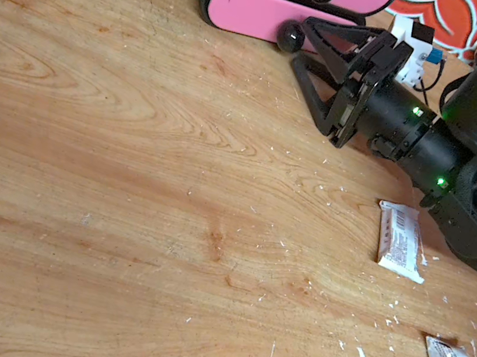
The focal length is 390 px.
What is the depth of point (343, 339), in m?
0.349
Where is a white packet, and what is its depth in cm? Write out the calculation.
Location: (397, 255)
Opposite edges: (400, 204), (400, 274)
Apparent span = 274 - 204 = 70 px
Real span ~ 7.7 cm
Distance from the camera = focal length * real span / apparent span = 390 * 7.7 / 70 = 42.9 cm
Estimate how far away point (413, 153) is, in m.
0.358
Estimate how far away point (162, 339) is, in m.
0.284
